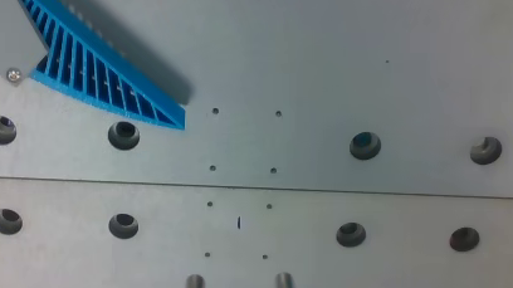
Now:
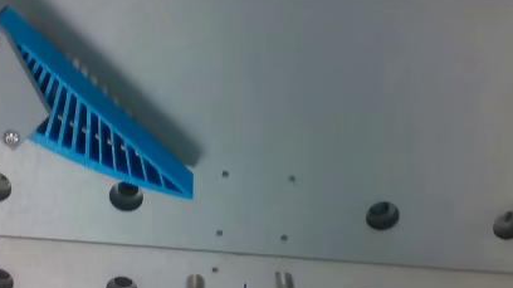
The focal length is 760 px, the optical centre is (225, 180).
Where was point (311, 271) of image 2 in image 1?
[299, 202]
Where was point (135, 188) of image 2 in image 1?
[132, 127]
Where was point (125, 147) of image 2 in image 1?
[120, 86]
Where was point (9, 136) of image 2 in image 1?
[11, 73]
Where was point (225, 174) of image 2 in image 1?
[216, 111]
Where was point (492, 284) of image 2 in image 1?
[471, 210]
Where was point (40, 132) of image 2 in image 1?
[40, 70]
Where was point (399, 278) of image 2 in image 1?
[383, 207]
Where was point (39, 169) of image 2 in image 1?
[42, 111]
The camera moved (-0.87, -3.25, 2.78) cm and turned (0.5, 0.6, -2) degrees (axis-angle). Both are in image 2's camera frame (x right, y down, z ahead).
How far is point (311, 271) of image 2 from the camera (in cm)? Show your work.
Match in image 1: (299, 202)
Lens distortion: small
With the camera's turn undone = (299, 202) rotated by (-0.5, -0.6, 2) degrees = (290, 211)
Disparity in y = 211 - 271 = -60 px
Pixels from centre = 211 - 180 = 31 px
Depth = (focal length · move down - pixels from centre · move ahead) / disparity = (760 · (-3.25) - 31 · 2.78) / (-60) = (-2470 - 86.18) / (-60) = -2556.18 / (-60) = 42.6 cm
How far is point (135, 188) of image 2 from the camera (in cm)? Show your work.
Match in image 1: (132, 127)
Lens distortion: small
With the camera's turn undone = (132, 127) rotated by (-0.5, -0.6, 2) degrees = (126, 130)
Disparity in y = 130 - 188 = -58 px
Pixels from centre = 130 - 180 = -50 px
Depth = (focal length · move down - pixels from centre · move ahead) / disparity = (760 · (-3.25) - (-50) · 2.78) / (-58) = (-2470 - (-139)) / (-58) = -2331 / (-58) = 40.2 cm
